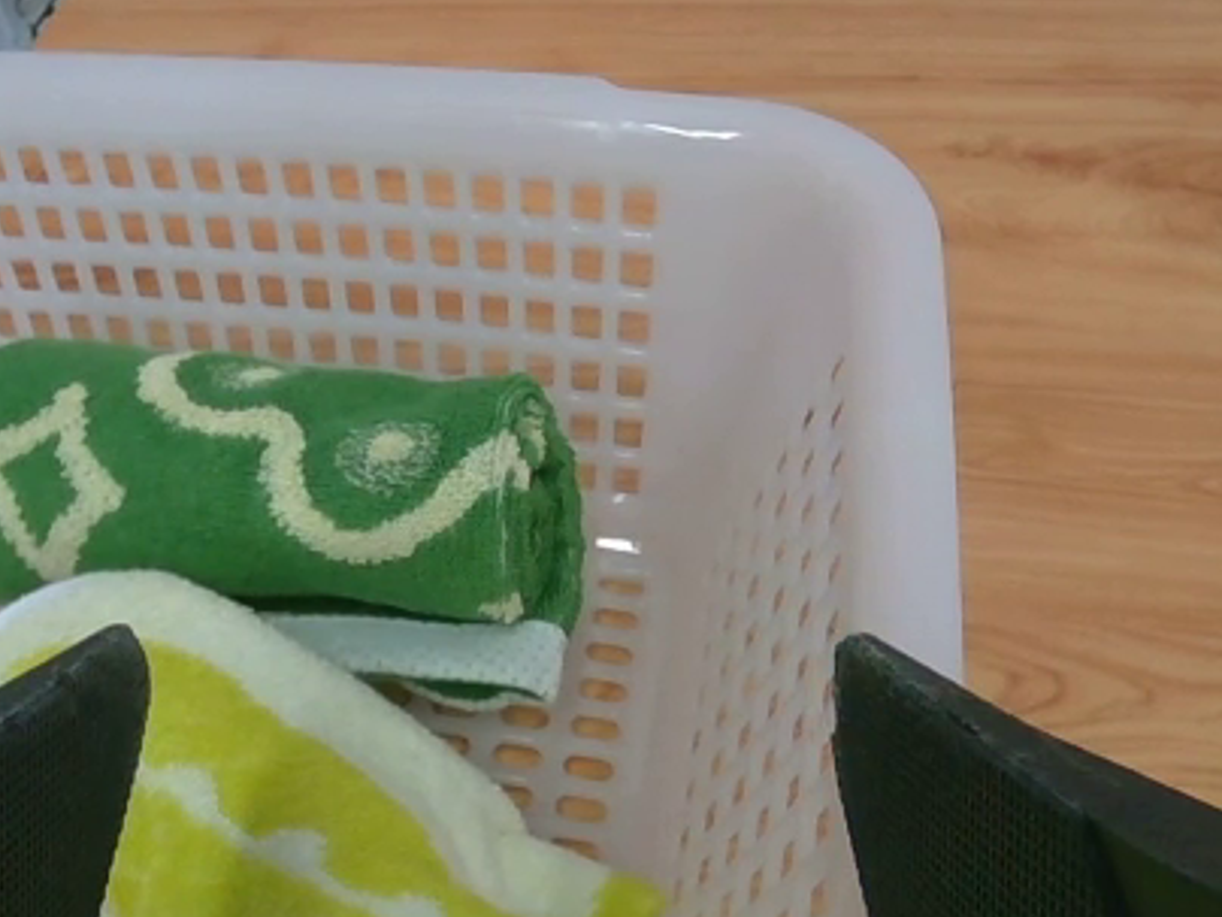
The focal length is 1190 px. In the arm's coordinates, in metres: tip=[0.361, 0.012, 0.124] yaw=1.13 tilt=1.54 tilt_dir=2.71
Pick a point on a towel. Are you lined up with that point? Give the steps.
Towel: at (394, 509)
Going straight down, the gripper lands at: (533, 908)
Gap right in the image ≈ -0.023 m
Gap up in the image ≈ 0.063 m
Image right, in the arm's axes = (cos(yaw), sin(yaw)) = (cos(1.13), sin(1.13)) = (0.427, 0.904)
Image up, in the arm's axes = (-sin(yaw), cos(yaw)) = (-0.904, 0.427)
Move = gap right * image right + gap up * image up = -0.023 * (0.427, 0.904) + 0.063 * (-0.904, 0.427) = (-0.067, 0.006) m
New position = tip + move = (0.361, 0.012) + (-0.067, 0.006) = (0.294, 0.018) m
Length of the move = sqrt((-0.067)^2 + 0.006^2) = 0.067 m
Lined up (within 0.02 m)? 0.067 >= 0.02, so no
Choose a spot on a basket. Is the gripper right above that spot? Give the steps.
Basket: at (709, 267)
Going straight down, the gripper lands at: (533, 908)
Gap right in the image ≈ 0.041 m
Gap up in the image ≈ 0.109 m
Image right, in the arm's axes = (cos(yaw), sin(yaw)) = (cos(1.13), sin(1.13)) = (0.427, 0.904)
Image up, in the arm's axes = (-sin(yaw), cos(yaw)) = (-0.904, 0.427)
Move = gap right * image right + gap up * image up = 0.041 * (0.427, 0.904) + 0.109 * (-0.904, 0.427) = (-0.081, 0.084) m
New position = tip + move = (0.361, 0.012) + (-0.081, 0.084) = (0.280, 0.096) m
Length of the move = sqrt((-0.081)^2 + 0.084^2) = 0.117 m
Lined up (within 0.02 m)? 0.117 >= 0.02, so no
